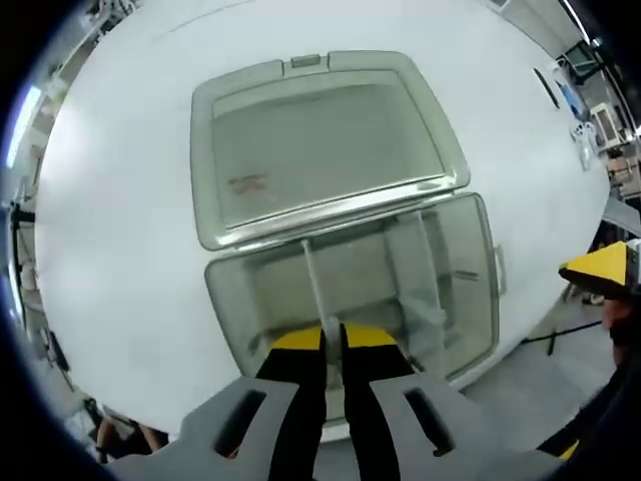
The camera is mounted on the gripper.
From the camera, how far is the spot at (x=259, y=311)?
About 135 millimeters.
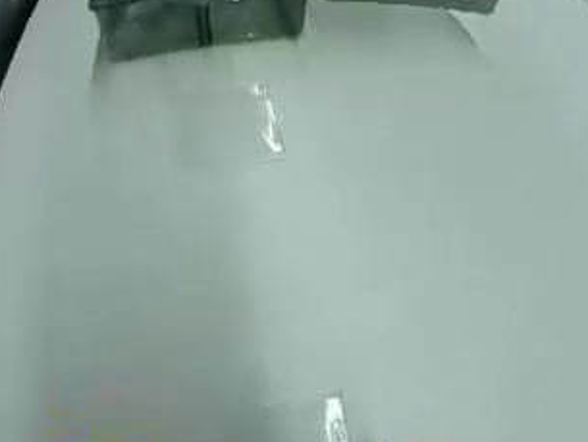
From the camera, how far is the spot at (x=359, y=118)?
About 195 millimeters.
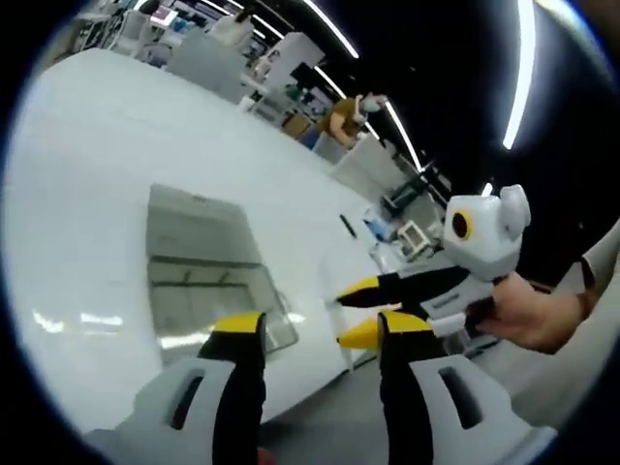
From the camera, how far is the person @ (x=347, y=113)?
About 1516 millimeters.
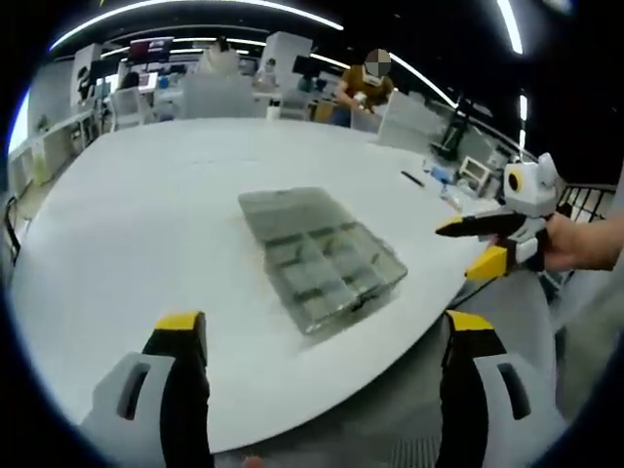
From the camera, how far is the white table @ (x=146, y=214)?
About 272 millimeters.
